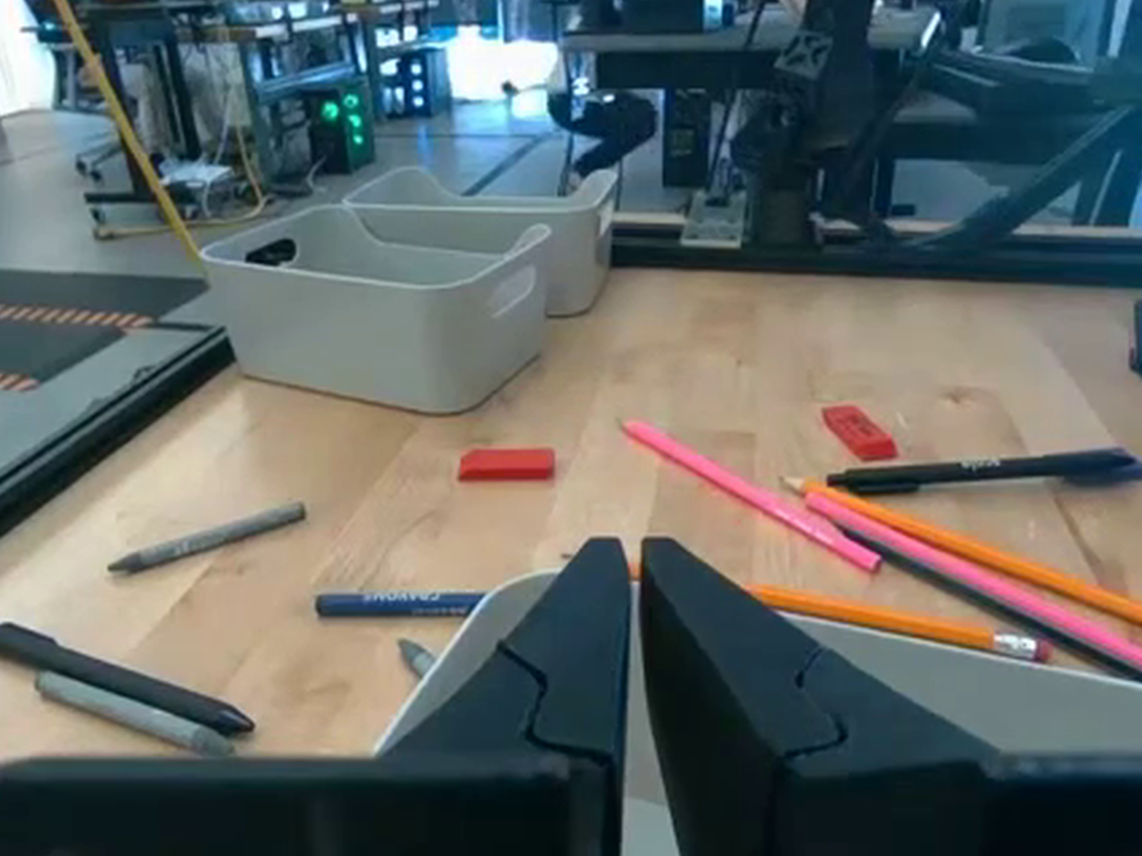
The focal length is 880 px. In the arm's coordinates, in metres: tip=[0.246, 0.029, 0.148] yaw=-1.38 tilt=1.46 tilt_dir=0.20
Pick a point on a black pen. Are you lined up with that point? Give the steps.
Black pen: pixel (4, 639)
Spot straight below the gripper: below the image
Error right in the image ≈ -0.226 m
Error up in the image ≈ 0.172 m
Image right, in the arm's axes = (cos(yaw), sin(yaw)) = (cos(-1.38), sin(-1.38)) = (0.190, -0.982)
Image up, in the arm's axes = (-sin(yaw), cos(yaw)) = (0.982, 0.190)
Move = error right × image right + error up × image up = -0.226 × (0.190, -0.982) + 0.172 × (0.982, 0.190) = (0.126, 0.255) m
Goal = tip + move = (0.246, 0.029) + (0.126, 0.255) = (0.372, 0.284) m
Distance to move = √(0.126² + 0.255²) = 0.284 m
Lined up (within 0.02 m)? 0.284 ≥ 0.02, so no
